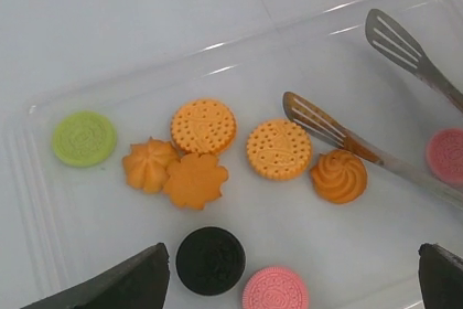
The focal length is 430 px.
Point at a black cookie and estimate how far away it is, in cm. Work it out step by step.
Position in the image: (211, 258)
Opposite edges: (185, 286), (234, 236)
Span in pixels = √((234 − 185)² + (286 − 236)²) = 70 px
True span ≈ 4.5 cm
Distance = focal length × true span / span in pixels = 430 × 4.5 / 70 = 27.6 cm
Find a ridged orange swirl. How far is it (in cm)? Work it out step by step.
Position in the image: (338, 174)
Opposite edges: (331, 152), (348, 203)
Span in pixels = √((348 − 331)² + (203 − 152)²) = 54 px
True span ≈ 3.9 cm
Distance = focal length × true span / span in pixels = 430 × 3.9 / 54 = 31.1 cm
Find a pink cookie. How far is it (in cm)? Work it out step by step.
Position in the image: (275, 301)
Opposite edges: (243, 300), (308, 300)
Span in pixels = 308 − 243 = 65 px
True span ≈ 4.3 cm
Distance = focal length × true span / span in pixels = 430 × 4.3 / 65 = 28.4 cm
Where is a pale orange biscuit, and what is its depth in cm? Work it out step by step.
Position in the image: (279, 148)
Opposite edges: (247, 150), (311, 150)
Span in pixels = 311 − 247 = 64 px
True span ≈ 4.7 cm
Distance = focal length × true span / span in pixels = 430 × 4.7 / 64 = 31.6 cm
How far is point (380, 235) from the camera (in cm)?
31.3
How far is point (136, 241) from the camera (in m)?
0.302
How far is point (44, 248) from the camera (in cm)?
29.7
